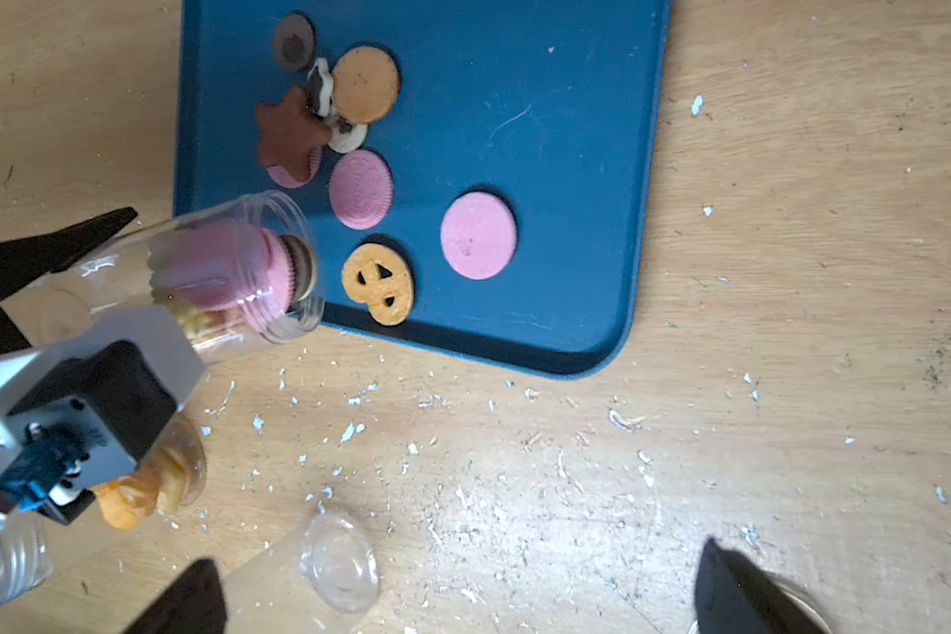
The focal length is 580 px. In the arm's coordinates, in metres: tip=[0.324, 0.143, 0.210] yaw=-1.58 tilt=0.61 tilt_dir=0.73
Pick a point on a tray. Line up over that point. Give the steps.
Tray: pixel (556, 60)
Spot straight below the gripper: (637, 364)
Offset right in the image ≈ -0.039 m
Offset up in the image ≈ 0.139 m
Image right, in the arm's axes = (cos(yaw), sin(yaw)) = (cos(-1.58), sin(-1.58)) = (-0.009, -1.000)
Image up, in the arm's axes = (-sin(yaw), cos(yaw)) = (1.000, -0.009)
Move = offset right × image right + offset up × image up = -0.039 × (-0.009, -1.000) + 0.139 × (1.000, -0.009) = (0.139, 0.038) m
Target = tip + move = (0.324, 0.143) + (0.139, 0.038) = (0.463, 0.181) m
Distance to move = √(0.139² + 0.038²) = 0.144 m
Lined up before moving (within 0.02 m)? 0.144 ≥ 0.02, so no
